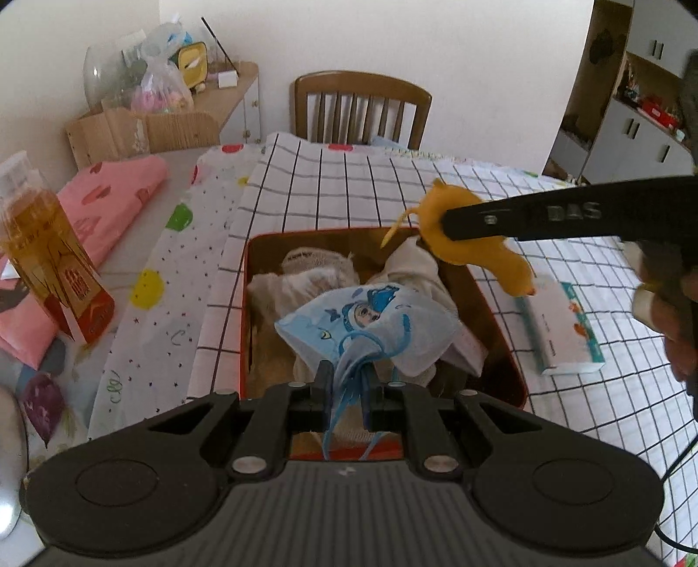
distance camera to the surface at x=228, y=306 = 11.3in
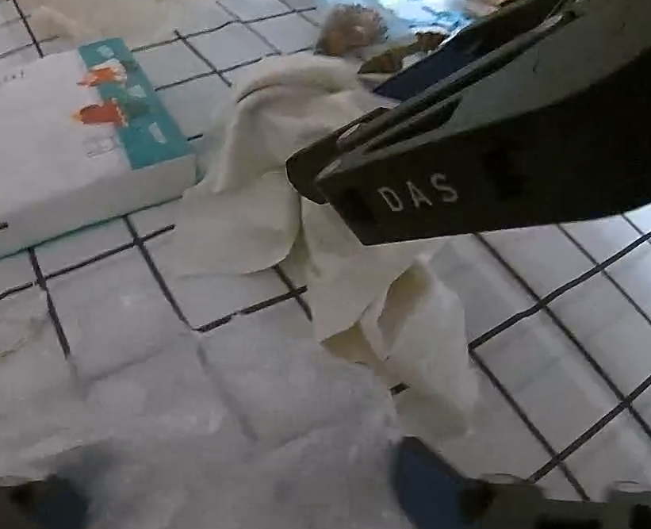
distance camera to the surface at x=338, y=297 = 7.5in
